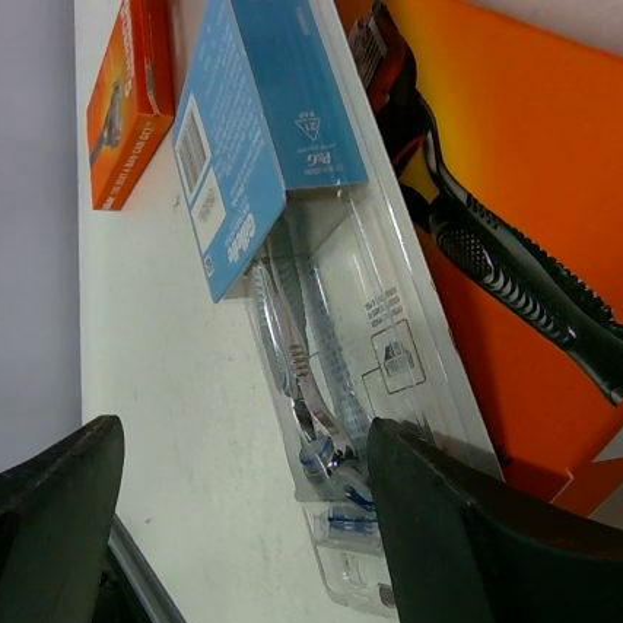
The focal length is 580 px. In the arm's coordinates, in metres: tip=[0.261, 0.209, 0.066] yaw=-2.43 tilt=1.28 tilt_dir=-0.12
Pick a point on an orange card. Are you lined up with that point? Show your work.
Orange card: pixel (542, 219)
Spot straight below the gripper: (343, 410)
Error right in the picture ≈ 0.055 m
Error up in the picture ≈ 0.047 m
Picture right, in the arm's axes = (cos(yaw), sin(yaw)) = (cos(-2.43), sin(-2.43)) = (-0.757, -0.653)
Picture up, in the arm's axes = (-sin(yaw), cos(yaw)) = (0.653, -0.757)
Move = error right × picture right + error up × picture up = 0.055 × (-0.757, -0.653) + 0.047 × (0.653, -0.757) = (-0.011, -0.071) m
New position = tip + move = (0.261, 0.209) + (-0.011, -0.071) = (0.250, 0.138) m
Length of the move = √((-0.011)² + (-0.071)²) = 0.072 m
Lined up (within 0.02 m)? 0.072 ≥ 0.02, so no
